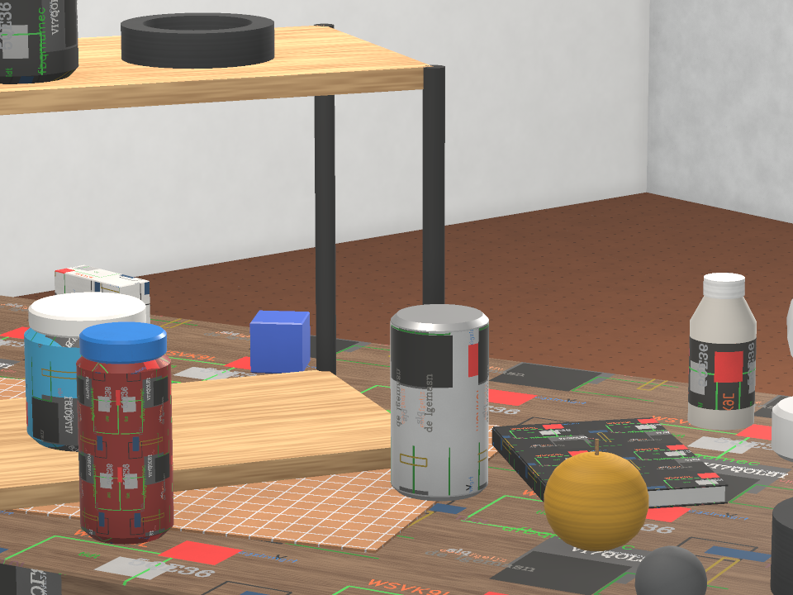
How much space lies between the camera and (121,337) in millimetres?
1887

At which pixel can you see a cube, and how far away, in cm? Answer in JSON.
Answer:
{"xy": [279, 341], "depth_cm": 233.6}

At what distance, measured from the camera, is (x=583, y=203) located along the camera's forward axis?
6.147 meters

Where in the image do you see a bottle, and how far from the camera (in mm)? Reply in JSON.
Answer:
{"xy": [722, 356], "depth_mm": 2169}

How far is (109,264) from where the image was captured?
5438 millimetres

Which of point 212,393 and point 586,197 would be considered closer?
point 212,393

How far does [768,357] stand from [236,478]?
9.628ft

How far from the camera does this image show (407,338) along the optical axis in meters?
1.980

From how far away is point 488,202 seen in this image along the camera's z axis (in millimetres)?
5992

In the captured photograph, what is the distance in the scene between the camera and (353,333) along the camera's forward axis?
5049 millimetres

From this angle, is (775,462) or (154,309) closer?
(775,462)

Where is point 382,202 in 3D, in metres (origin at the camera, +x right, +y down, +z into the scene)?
(-0.027, -0.186, 5.819)

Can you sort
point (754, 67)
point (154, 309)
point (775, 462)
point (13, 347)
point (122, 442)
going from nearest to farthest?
point (122, 442) < point (775, 462) < point (13, 347) < point (154, 309) < point (754, 67)

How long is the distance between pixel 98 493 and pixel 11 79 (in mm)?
278

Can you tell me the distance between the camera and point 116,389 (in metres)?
1.881

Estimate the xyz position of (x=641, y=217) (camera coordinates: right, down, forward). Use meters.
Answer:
(0.492, -0.160, 6.004)

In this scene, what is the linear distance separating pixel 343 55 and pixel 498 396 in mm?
335

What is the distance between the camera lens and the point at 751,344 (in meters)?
2.176

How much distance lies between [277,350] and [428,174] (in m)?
0.346
